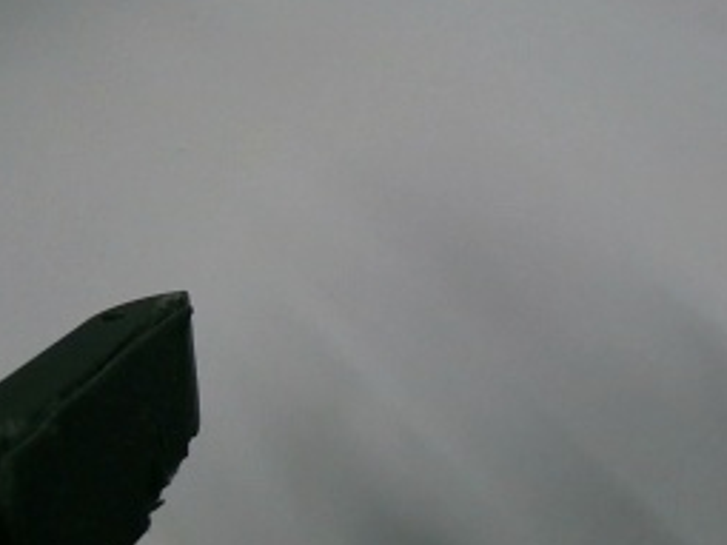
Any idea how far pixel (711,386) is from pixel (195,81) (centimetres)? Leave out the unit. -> 18.5
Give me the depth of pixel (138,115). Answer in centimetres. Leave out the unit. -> 21.3
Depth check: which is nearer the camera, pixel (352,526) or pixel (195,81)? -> pixel (352,526)
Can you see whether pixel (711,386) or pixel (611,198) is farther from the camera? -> pixel (611,198)
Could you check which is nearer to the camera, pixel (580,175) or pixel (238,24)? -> pixel (580,175)
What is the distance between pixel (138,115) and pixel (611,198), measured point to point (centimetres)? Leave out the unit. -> 15.3
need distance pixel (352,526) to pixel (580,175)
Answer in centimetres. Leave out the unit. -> 11.0
